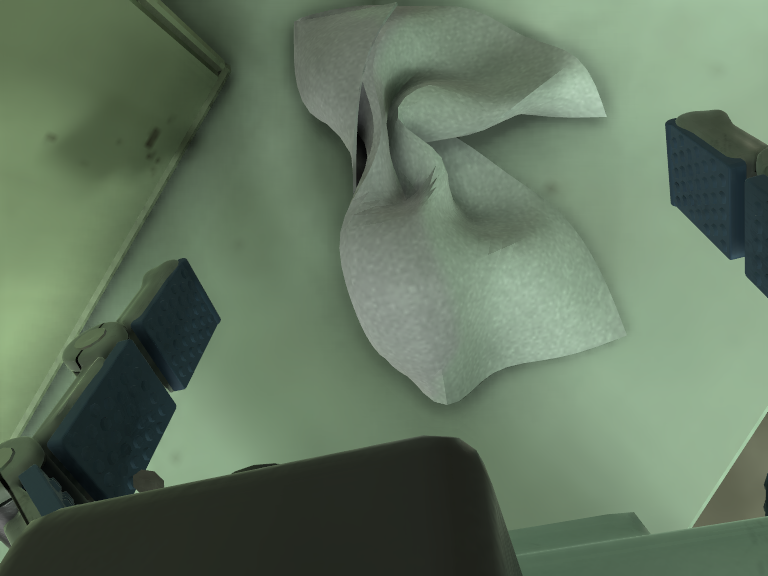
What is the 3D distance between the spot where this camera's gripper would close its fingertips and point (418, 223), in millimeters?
34

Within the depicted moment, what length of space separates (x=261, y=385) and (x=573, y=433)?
133 millimetres

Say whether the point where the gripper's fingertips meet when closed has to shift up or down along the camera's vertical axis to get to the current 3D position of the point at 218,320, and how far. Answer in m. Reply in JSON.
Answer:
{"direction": "down", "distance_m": 0.027}

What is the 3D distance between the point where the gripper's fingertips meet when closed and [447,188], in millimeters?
63

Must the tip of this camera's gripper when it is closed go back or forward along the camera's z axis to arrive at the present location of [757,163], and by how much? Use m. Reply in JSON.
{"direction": "back", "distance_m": 0.051}

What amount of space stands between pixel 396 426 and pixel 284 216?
0.105 m

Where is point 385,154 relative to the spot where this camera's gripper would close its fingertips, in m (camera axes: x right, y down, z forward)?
(-0.009, -0.032, 0.046)

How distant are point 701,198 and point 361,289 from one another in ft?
0.353

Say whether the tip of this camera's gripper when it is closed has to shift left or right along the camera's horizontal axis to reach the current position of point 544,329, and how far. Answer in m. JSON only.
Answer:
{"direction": "right", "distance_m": 0.052}

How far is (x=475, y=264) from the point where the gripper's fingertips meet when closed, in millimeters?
48

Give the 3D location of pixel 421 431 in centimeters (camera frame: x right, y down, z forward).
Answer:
(1.6, 6.0, 24.5)

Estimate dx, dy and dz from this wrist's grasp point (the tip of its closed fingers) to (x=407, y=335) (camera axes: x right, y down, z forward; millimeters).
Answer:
(-2, 33, 36)

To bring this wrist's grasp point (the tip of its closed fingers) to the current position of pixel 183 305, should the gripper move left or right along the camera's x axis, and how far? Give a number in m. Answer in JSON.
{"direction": "left", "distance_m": 0.068}

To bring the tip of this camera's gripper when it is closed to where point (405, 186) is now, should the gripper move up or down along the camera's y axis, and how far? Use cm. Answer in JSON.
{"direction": "up", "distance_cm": 2.3}

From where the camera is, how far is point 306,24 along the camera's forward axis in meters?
0.261

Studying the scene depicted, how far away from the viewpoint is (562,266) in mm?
224

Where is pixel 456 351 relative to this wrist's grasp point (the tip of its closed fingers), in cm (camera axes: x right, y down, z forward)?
(1.6, 4.0, 4.3)

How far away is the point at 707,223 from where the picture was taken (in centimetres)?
14.2

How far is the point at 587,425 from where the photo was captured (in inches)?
9.13

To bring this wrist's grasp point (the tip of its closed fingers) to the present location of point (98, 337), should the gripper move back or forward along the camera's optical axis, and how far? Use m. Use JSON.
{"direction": "back", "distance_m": 0.024}
